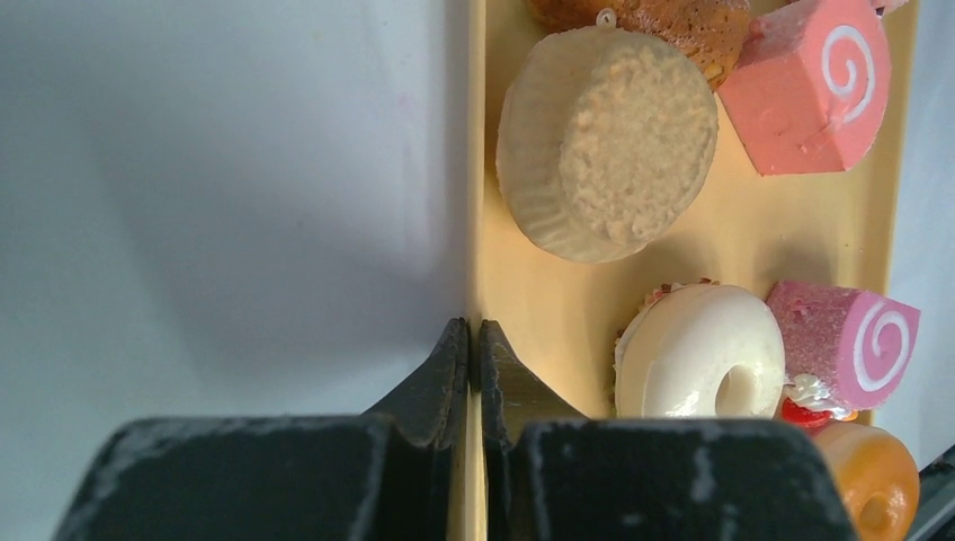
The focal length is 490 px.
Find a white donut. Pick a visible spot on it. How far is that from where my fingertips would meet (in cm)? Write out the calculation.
Where the fingertips would meet: pixel (474, 330), depth ≈ 14.9 cm
White donut: pixel (701, 357), depth ≈ 14.9 cm
Ahead = object depth − fingertip depth = 14.9 − 14.9 = 0.0 cm
Right of the fingertips ≈ 7.0 cm
Down from the fingertips ≈ 0.9 cm
Distance = √(ahead² + right² + down²) = √(0.0² + 7.0² + 0.9²) = 7.1 cm
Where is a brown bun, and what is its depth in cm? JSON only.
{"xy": [701, 25], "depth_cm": 14.6}
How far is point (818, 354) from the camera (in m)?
0.182
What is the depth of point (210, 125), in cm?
11.8
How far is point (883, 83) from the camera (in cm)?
17.3
